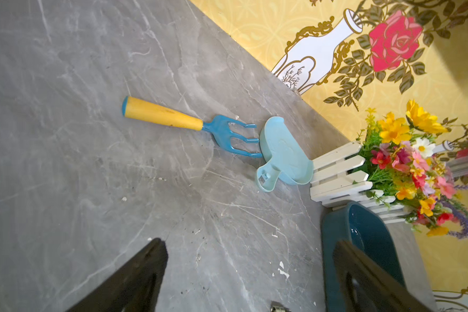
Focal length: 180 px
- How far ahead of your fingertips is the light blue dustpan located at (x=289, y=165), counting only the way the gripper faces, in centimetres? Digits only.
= 25.9
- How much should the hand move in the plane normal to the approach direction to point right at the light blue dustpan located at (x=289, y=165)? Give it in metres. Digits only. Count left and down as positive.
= -0.089, 0.113
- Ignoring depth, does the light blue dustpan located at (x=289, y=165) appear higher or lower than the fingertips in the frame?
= higher
